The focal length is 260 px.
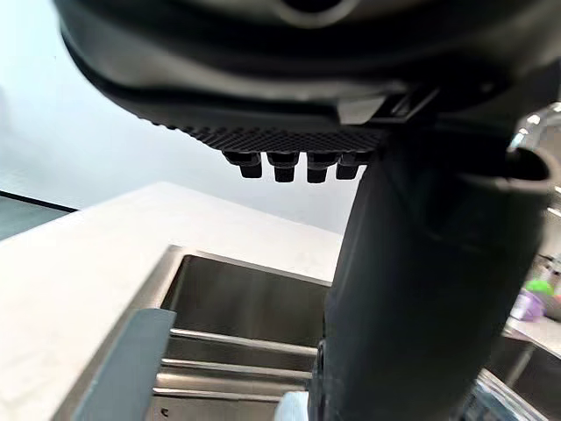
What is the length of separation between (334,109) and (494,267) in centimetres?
4.2

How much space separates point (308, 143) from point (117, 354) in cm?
19.9

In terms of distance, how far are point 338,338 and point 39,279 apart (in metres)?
0.300

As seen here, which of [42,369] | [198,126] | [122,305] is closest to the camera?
[198,126]

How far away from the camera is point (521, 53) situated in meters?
0.040

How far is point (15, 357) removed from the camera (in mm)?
163

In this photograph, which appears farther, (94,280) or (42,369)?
(94,280)

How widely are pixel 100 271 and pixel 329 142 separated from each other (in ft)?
1.053

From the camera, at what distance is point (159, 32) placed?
3.9 cm

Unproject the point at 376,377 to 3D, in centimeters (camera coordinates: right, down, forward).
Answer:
(1.9, 3.6, 6.1)

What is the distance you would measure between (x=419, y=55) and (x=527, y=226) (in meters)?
0.035

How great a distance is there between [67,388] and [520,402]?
42.0 centimetres

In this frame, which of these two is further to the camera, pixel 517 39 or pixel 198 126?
pixel 198 126

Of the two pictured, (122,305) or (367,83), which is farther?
(122,305)

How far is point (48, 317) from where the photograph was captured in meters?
0.204

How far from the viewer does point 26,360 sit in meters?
0.163

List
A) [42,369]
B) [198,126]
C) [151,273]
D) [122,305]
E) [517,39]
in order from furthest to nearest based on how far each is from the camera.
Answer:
[151,273] > [122,305] > [42,369] > [198,126] > [517,39]

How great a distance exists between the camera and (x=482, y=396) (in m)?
0.301

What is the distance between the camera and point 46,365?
0.546 feet

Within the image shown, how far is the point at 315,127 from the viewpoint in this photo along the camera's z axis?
0.055 metres

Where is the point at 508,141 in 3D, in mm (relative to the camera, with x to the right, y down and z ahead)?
(40, -15, 49)

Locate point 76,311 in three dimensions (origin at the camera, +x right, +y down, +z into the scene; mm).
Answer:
(-182, 75, 220)

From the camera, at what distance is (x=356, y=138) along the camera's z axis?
0.199 feet
